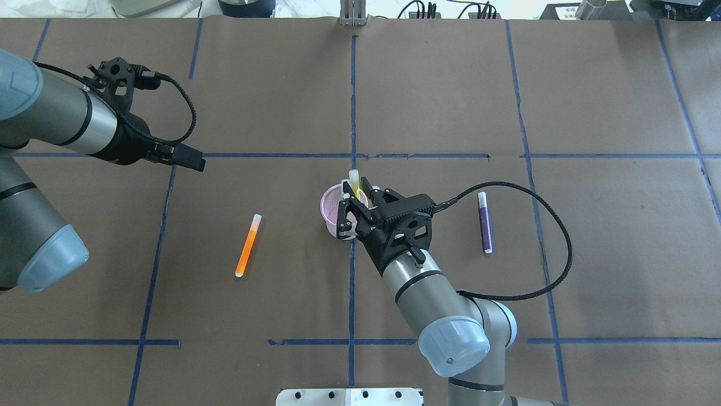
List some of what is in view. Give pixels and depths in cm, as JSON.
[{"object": "orange highlighter pen", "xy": [257, 217], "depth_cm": 83.7}, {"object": "purple highlighter pen", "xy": [485, 225], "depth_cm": 83.4}, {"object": "aluminium frame post", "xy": [353, 13], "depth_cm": 99.2}, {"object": "blue saucepan with lid", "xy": [232, 8], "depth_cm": 110.2}, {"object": "steel cup", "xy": [588, 9], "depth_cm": 107.5}]
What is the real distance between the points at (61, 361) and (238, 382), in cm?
33.6
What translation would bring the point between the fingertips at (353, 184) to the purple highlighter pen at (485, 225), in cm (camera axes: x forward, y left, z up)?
15.4, -27.7, -8.1
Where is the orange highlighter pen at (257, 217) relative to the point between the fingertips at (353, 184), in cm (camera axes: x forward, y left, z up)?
15.7, 20.8, -6.4
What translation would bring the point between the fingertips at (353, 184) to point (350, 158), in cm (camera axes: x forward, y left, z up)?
21.5, 1.2, 6.9
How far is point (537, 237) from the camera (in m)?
0.832
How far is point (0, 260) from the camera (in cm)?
42.6
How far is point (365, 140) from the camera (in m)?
0.909
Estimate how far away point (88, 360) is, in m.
0.739
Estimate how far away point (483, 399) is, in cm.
51.3
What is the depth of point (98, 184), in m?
0.864
